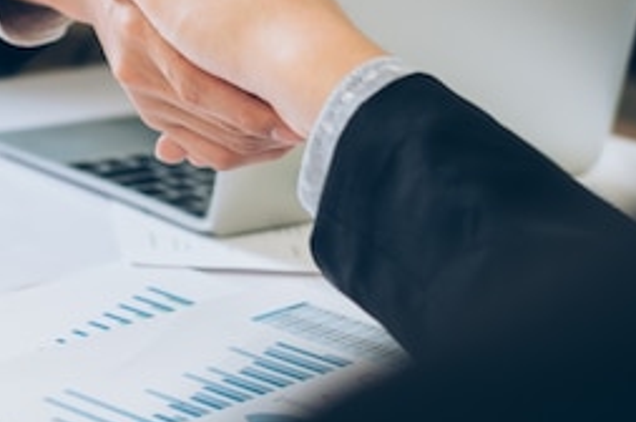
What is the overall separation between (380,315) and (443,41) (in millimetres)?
432

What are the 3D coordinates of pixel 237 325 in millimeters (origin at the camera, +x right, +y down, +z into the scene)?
(-48, 68, 1045)

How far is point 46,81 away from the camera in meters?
1.67

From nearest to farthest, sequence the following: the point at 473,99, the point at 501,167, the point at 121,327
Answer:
1. the point at 501,167
2. the point at 121,327
3. the point at 473,99

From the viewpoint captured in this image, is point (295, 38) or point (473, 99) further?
point (473, 99)

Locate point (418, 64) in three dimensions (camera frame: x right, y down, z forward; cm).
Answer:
(7, -10, 123)

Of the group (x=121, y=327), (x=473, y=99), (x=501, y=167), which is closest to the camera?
(x=501, y=167)

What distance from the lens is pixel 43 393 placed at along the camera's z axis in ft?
3.00

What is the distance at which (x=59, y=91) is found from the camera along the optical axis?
5.35 feet

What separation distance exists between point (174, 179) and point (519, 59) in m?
0.28

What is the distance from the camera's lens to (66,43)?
7.84ft

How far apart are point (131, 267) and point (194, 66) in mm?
137

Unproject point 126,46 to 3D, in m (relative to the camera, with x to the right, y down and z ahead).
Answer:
(-0.13, -0.11, 1.17)

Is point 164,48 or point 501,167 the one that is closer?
point 501,167

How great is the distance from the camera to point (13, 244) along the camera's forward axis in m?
1.18

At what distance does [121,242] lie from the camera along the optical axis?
1194mm

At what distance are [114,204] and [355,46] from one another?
33 cm

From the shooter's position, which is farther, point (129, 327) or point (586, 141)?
point (586, 141)

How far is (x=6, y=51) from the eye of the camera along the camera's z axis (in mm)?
1312

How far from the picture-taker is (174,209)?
1.26 meters

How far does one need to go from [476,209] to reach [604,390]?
45cm

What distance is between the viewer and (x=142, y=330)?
1.02 m

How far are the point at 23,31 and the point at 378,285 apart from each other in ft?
1.86
